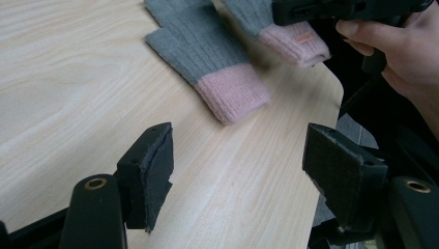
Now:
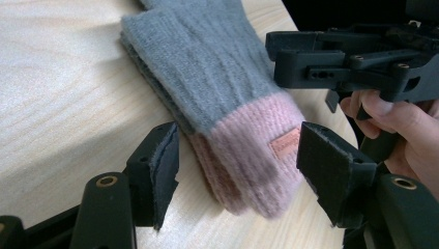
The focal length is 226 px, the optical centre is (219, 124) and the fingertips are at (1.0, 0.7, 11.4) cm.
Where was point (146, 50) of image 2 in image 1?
[161, 51]
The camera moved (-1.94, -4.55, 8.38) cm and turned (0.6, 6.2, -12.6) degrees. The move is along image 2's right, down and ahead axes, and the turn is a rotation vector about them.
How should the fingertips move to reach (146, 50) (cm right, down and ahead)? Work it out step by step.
Same point in image 1: (161, 51)
Lens distortion: small, but the shift is too small to rely on once the turn is undone
Depth by eye ≈ 12.0 cm
Right of the camera = (x - centre x) × depth / focal length = (146 - 219) × 12.0 / 226 = -3.9 cm
Down from the camera = (y - centre y) × depth / focal length = (50 - 124) × 12.0 / 226 = -3.9 cm
Offset = (right, down, depth) - fingertips = (-3.9, -3.9, 12.0) - (1.0, 0.7, 11.4) = (-4.9, -4.6, 0.6) cm
If I closed now, would that point be between the fingertips? no
